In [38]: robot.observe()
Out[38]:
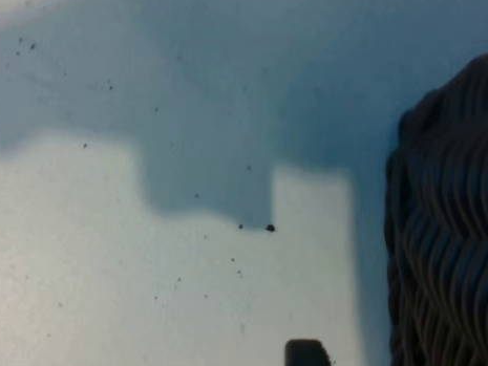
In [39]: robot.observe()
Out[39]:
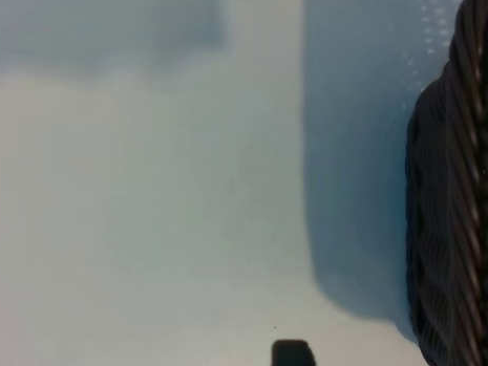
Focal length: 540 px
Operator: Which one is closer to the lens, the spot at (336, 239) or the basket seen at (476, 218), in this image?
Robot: The basket seen at (476, 218).
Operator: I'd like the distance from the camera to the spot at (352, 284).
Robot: Roughly 30.5 centimeters.
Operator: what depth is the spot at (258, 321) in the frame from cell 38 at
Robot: Roughly 19.0 centimeters.
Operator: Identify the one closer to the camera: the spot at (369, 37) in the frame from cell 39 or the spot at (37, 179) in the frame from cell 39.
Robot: The spot at (37, 179) in the frame from cell 39.
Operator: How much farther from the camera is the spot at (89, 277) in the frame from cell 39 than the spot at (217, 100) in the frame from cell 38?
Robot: 10.5 centimeters.
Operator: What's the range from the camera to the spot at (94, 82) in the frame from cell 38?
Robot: Roughly 15.5 centimeters.
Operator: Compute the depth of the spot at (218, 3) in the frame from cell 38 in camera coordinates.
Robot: Roughly 16.0 centimeters.
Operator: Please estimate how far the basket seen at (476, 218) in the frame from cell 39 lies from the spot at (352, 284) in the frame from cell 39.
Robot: Roughly 11.4 centimeters.
